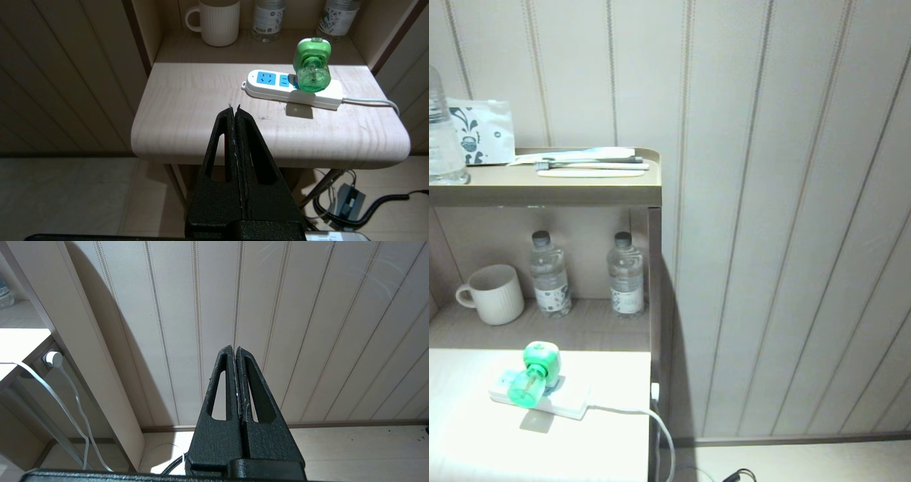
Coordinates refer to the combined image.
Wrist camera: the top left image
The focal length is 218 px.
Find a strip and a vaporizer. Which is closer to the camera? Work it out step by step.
Strip: at (268, 90), depth ≈ 38.9 cm
Vaporizer: at (312, 67), depth ≈ 32.6 cm
Comparison: 32.6 < 38.9
Closer: vaporizer
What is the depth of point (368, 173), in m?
1.058
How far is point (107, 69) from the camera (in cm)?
72.7
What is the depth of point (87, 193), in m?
1.101
